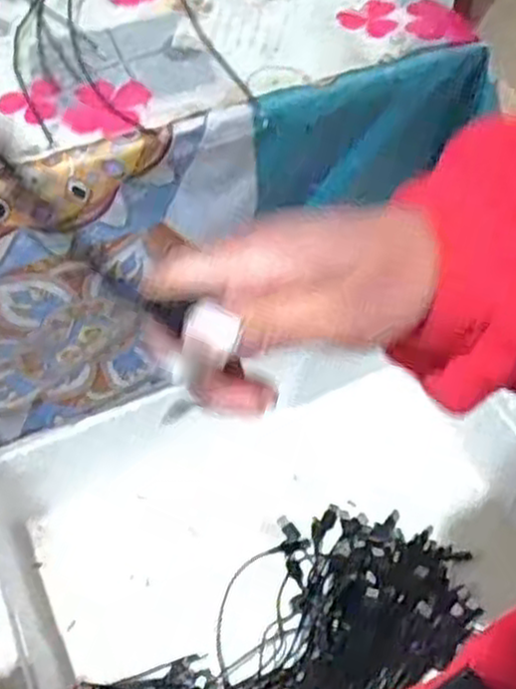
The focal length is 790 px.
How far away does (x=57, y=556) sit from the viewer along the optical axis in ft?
2.957

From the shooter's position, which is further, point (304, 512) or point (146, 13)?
point (304, 512)

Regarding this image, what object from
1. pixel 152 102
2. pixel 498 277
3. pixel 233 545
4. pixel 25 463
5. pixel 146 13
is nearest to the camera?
pixel 498 277

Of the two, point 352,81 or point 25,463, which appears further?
point 25,463

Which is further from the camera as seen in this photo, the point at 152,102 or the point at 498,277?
the point at 152,102

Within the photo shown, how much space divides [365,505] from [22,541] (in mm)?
399

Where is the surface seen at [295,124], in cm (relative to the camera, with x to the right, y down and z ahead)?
(2.8, -16.7, 59.7)

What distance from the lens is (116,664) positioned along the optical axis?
830mm

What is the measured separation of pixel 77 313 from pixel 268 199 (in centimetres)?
19.1

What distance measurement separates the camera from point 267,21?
63.2 cm

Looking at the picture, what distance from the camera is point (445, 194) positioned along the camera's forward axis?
0.313 m

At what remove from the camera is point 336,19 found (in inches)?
25.01

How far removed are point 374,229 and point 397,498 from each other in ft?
2.201

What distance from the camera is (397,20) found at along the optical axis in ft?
2.045

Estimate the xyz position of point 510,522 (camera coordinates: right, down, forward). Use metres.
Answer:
(0.282, 0.199, 0.896)

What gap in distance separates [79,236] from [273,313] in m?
0.339

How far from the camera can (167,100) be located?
567 mm

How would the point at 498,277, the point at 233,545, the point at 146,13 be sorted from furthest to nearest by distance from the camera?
the point at 233,545 > the point at 146,13 > the point at 498,277

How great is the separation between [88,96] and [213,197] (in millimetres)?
120

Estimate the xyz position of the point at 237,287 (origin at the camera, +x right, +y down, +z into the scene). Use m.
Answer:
(-0.008, -0.021, 0.292)

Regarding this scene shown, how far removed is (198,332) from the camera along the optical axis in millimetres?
284

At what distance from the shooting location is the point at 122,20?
2.099ft
